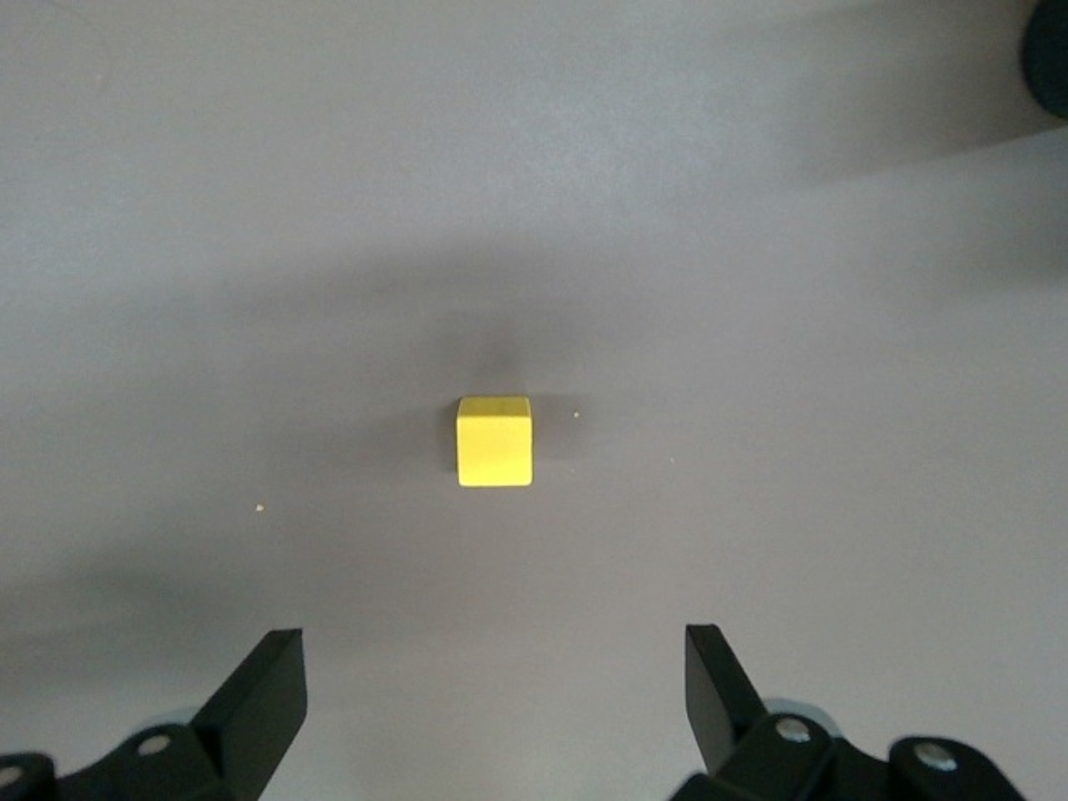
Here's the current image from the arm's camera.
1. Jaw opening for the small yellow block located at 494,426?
My estimate is 48mm.
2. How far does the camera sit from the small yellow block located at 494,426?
The depth is 422mm.
